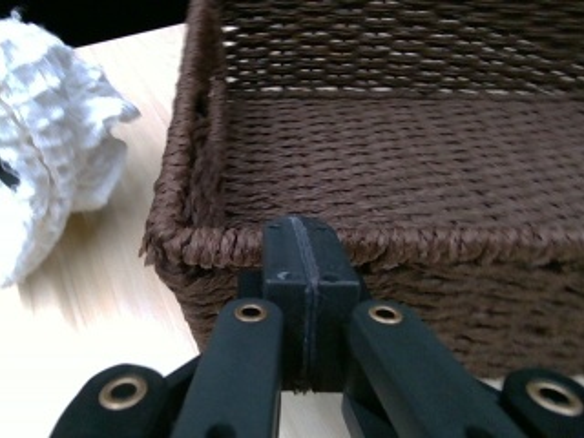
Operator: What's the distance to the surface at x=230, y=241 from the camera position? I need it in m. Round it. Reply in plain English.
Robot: Somewhere near 0.12 meters.
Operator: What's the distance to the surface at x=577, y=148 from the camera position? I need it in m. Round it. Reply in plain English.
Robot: Somewhere near 0.31 meters.
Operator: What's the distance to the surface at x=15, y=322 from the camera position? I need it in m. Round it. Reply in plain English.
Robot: Somewhere near 0.21 meters.
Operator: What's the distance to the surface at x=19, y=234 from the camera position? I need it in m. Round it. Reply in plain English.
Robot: Somewhere near 0.19 meters.
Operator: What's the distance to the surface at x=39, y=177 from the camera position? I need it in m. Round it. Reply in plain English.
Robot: Somewhere near 0.18 meters.
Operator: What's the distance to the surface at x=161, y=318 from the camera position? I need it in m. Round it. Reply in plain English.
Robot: Somewhere near 0.22 meters.
